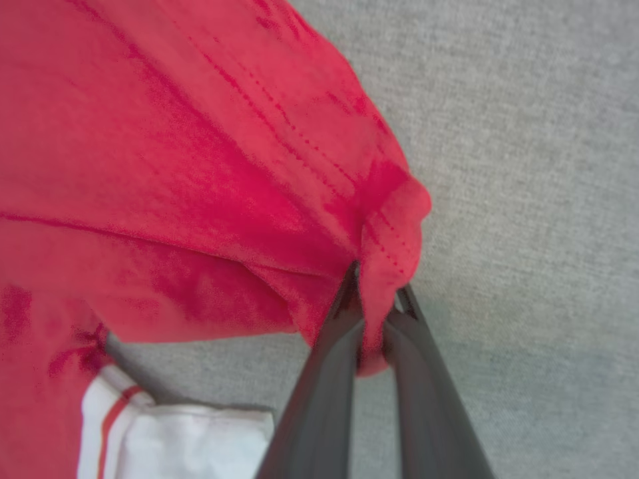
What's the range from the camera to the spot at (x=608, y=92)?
about 78 mm

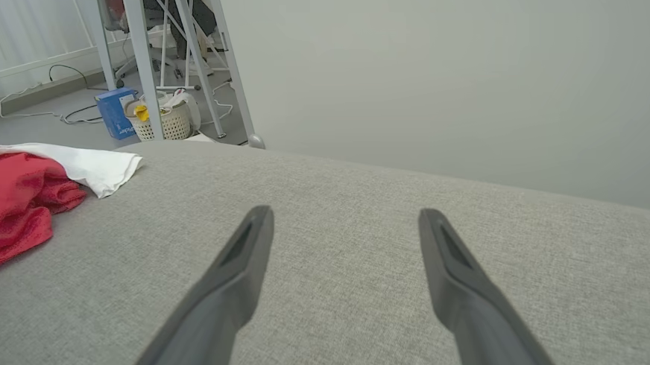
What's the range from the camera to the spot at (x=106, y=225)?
about 306 mm

